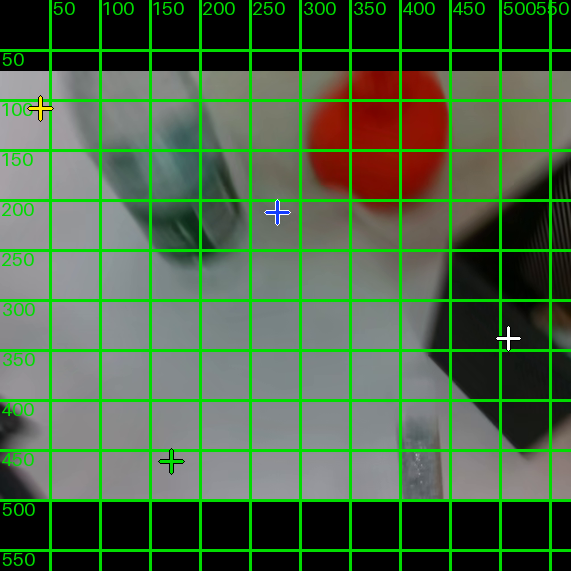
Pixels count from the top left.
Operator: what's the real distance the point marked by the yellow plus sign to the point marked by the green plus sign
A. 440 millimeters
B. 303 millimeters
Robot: B
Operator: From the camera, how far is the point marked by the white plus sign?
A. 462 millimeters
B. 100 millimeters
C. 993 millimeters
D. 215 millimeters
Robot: D
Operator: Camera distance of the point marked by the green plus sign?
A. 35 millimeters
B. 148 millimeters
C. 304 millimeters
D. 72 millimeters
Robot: C
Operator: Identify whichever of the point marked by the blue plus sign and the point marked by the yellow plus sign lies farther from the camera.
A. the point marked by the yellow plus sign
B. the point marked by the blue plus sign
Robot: A
